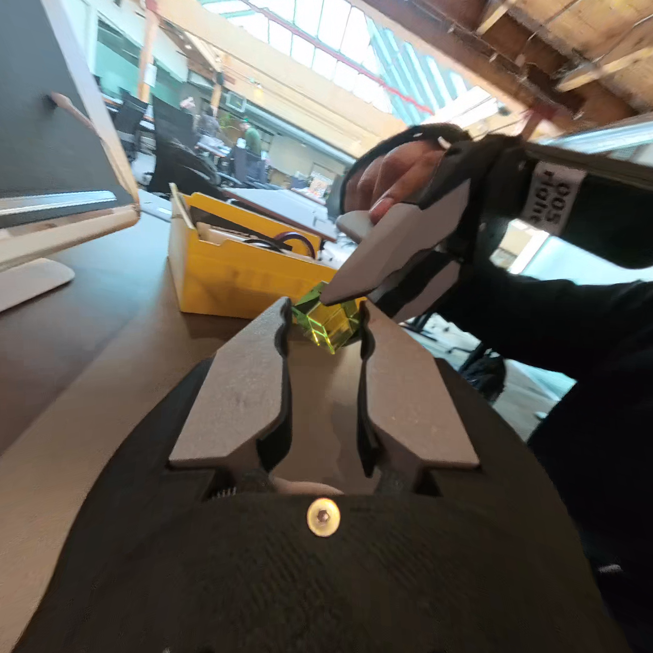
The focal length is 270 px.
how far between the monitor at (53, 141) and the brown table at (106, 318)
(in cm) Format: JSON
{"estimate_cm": 14.3}

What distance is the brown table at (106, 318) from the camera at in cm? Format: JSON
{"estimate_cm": 26.3}

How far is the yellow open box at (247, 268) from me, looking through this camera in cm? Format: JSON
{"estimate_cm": 31.7}

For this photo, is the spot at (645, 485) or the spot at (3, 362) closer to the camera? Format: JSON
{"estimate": "spot at (3, 362)"}

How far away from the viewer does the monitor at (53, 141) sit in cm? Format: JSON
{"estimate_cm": 20.6}

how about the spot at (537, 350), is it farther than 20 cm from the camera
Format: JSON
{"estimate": true}

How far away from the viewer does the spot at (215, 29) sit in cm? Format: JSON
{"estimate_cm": 487.2}

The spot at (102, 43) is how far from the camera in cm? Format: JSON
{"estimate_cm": 469.6}

